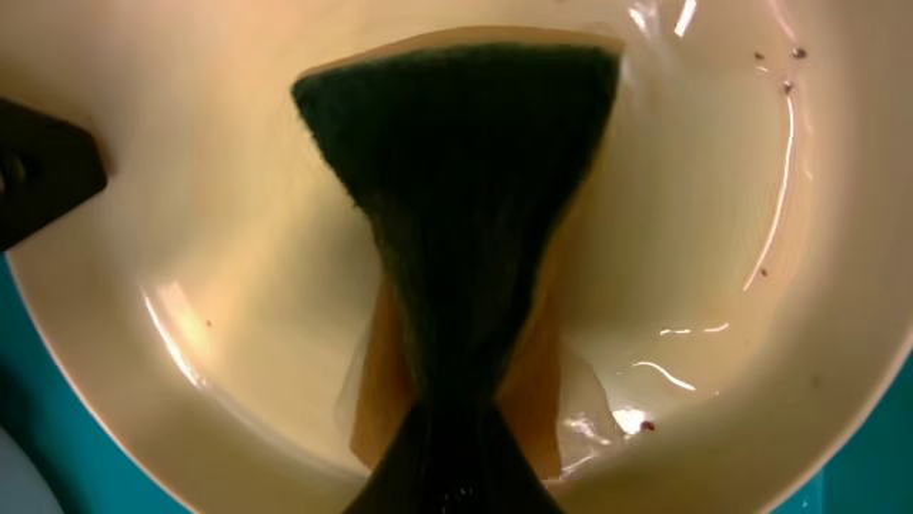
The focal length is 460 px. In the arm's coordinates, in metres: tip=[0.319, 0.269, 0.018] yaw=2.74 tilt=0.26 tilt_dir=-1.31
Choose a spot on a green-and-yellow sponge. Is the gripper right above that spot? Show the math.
Green-and-yellow sponge: at (457, 172)
Going straight down, the gripper lands at: (451, 425)
Gap right in the picture ≈ 0.001 m
Gap up in the picture ≈ 0.051 m
Picture right, in the arm's axes = (cos(yaw), sin(yaw)) = (cos(2.74), sin(2.74)) = (-0.920, 0.391)
Picture up, in the arm's axes = (-sin(yaw), cos(yaw)) = (-0.391, -0.920)
Move = gap right * picture right + gap up * picture up = 0.001 * (-0.920, 0.391) + 0.051 * (-0.391, -0.920) = (-0.021, -0.047) m
Target = tip + move = (0.319, 0.269) + (-0.021, -0.047) = (0.298, 0.222) m
Distance to move = sqrt((-0.021)^2 + (-0.047)^2) = 0.051 m
Lined up (within 0.02 m)? 0.051 >= 0.02, so no
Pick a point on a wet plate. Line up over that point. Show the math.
Wet plate: at (713, 214)
Going straight down, the gripper lands at: (451, 425)
Gap right in the picture ≈ 0.048 m
Gap up in the picture ≈ 0.043 m
Picture right, in the arm's axes = (cos(yaw), sin(yaw)) = (cos(2.74), sin(2.74)) = (-0.920, 0.391)
Picture up, in the arm's axes = (-sin(yaw), cos(yaw)) = (-0.391, -0.920)
Move = gap right * picture right + gap up * picture up = 0.048 * (-0.920, 0.391) + 0.043 * (-0.391, -0.920) = (-0.061, -0.021) m
Target = tip + move = (0.319, 0.269) + (-0.061, -0.021) = (0.258, 0.248) m
Distance to move = sqrt((-0.061)^2 + (-0.021)^2) = 0.065 m
Lined up before moving (within 0.02 m)? 0.065 >= 0.02, so no
